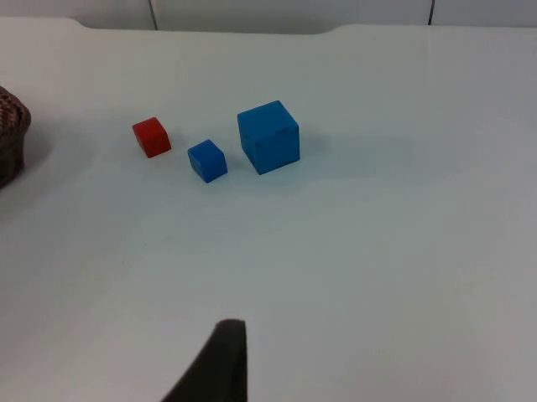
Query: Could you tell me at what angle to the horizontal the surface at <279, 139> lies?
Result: Approximately 90°
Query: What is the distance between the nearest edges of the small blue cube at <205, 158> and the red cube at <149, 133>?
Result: Approximately 4.6 cm
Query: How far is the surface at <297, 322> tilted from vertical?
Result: Approximately 90°
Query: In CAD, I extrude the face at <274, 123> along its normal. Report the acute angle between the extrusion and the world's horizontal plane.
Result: Approximately 90°
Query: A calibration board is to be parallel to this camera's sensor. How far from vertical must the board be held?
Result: Approximately 48°
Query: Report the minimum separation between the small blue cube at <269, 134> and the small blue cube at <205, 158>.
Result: Approximately 2.3 cm
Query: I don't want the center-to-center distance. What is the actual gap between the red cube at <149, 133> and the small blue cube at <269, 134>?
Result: Approximately 8.3 cm
